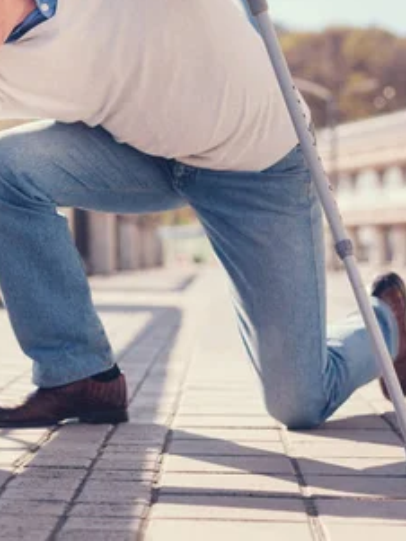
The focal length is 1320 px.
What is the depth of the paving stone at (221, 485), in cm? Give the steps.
Edge pixels: (158, 480), (298, 485)
Physical span ≈ 30.3 cm
Span in the image = sqrt((298 - 158)^2 + (485 - 480)^2) = 140 px
Depth = focal length * physical span / span in the image = 1320 * 30.3 / 140 = 285.7 cm
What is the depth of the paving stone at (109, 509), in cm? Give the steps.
Edge pixels: (70, 511), (148, 510)
Physical span ≈ 15.2 cm
Span in the image = sqrt((148 - 70)^2 + (511 - 510)^2) = 78 px
Depth = focal length * physical span / span in the image = 1320 * 15.2 / 78 = 257.2 cm
